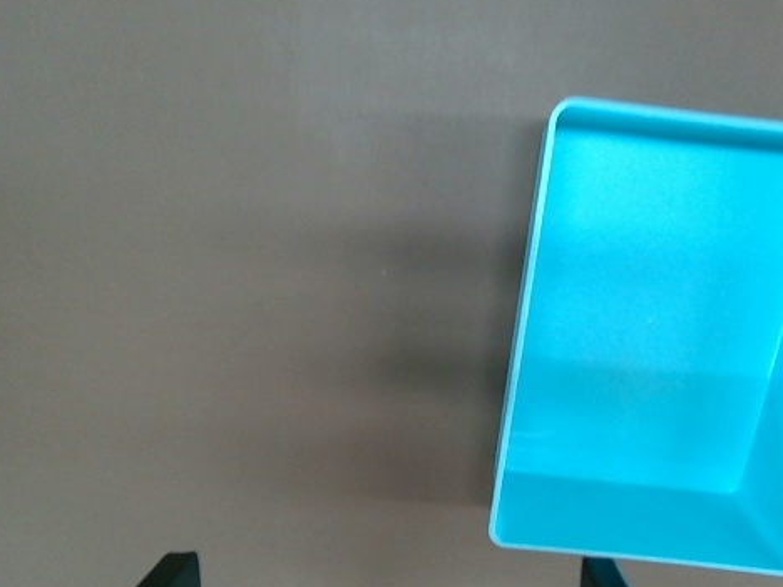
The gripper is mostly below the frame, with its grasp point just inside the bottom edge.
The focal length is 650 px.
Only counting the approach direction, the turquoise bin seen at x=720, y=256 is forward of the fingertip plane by 36.1 cm.
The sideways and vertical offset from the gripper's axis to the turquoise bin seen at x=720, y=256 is 23.9 cm to the right and 8.4 cm up.
